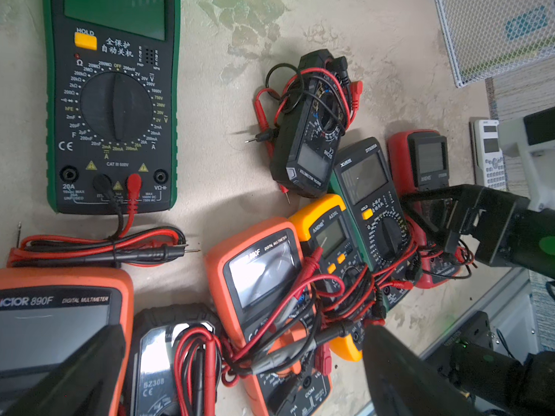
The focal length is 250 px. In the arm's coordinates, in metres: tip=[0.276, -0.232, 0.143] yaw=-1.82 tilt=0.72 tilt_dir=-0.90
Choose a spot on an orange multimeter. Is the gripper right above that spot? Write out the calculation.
Orange multimeter: pixel (262, 288)
Where the gripper would land: (176, 274)
Offset right in the picture ≈ 0.055 m
Offset up in the picture ≈ -0.008 m
Picture right, in the arm's axes = (cos(yaw), sin(yaw)) = (cos(-1.82), sin(-1.82)) = (-0.247, -0.969)
Picture up, in the arm's axes = (-sin(yaw), cos(yaw)) = (0.969, -0.247)
Move = offset right * picture right + offset up * picture up = 0.055 * (-0.247, -0.969) + (-0.008) * (0.969, -0.247) = (-0.021, -0.051) m
Target = tip + move = (0.276, -0.232) + (-0.021, -0.051) = (0.255, -0.283) m
Length of the move = sqrt((-0.021)^2 + (-0.051)^2) = 0.055 m
Lined up (within 0.02 m)? 0.055 >= 0.02, so no
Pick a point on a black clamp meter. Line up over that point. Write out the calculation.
Black clamp meter: pixel (165, 366)
Where the gripper would land: (176, 274)
Offset right in the picture ≈ -0.012 m
Offset up in the picture ≈ -0.050 m
Picture right, in the arm's axes = (cos(yaw), sin(yaw)) = (cos(-1.82), sin(-1.82)) = (-0.247, -0.969)
Picture up, in the arm's axes = (-sin(yaw), cos(yaw)) = (0.969, -0.247)
Move = offset right * picture right + offset up * picture up = -0.012 * (-0.247, -0.969) + (-0.050) * (0.969, -0.247) = (-0.045, 0.024) m
Target = tip + move = (0.276, -0.232) + (-0.045, 0.024) = (0.231, -0.208) m
Length of the move = sqrt((-0.045)^2 + 0.024^2) = 0.051 m
Lined up before the move (within 0.02 m)? 0.051 >= 0.02, so no
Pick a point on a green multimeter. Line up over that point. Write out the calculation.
Green multimeter: pixel (112, 92)
Where the gripper would land: (176, 274)
Offset right in the picture ≈ -0.049 m
Offset up in the picture ≈ 0.120 m
Picture right, in the arm's axes = (cos(yaw), sin(yaw)) = (cos(-1.82), sin(-1.82)) = (-0.247, -0.969)
Picture up, in the arm's axes = (-sin(yaw), cos(yaw)) = (0.969, -0.247)
Move = offset right * picture right + offset up * picture up = -0.049 * (-0.247, -0.969) + 0.120 * (0.969, -0.247) = (0.128, 0.018) m
Target = tip + move = (0.276, -0.232) + (0.128, 0.018) = (0.404, -0.214) m
Length of the move = sqrt(0.128^2 + 0.018^2) = 0.129 m
Lined up before the move (within 0.02 m)? 0.129 >= 0.02, so no
